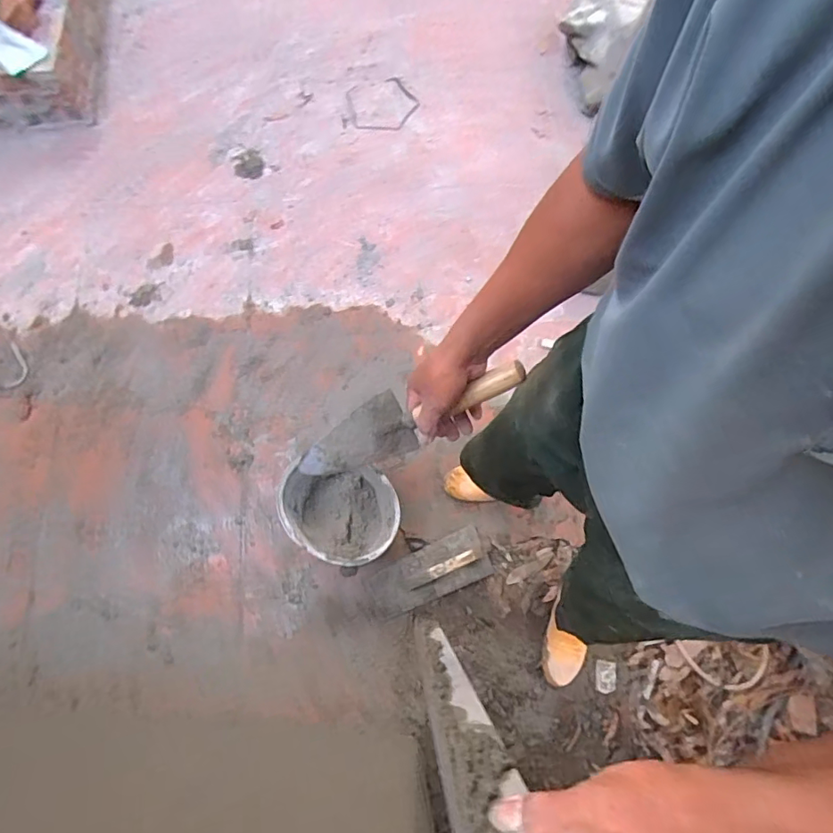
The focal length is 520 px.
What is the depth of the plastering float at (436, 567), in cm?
122.9
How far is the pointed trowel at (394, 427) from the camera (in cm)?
65.3
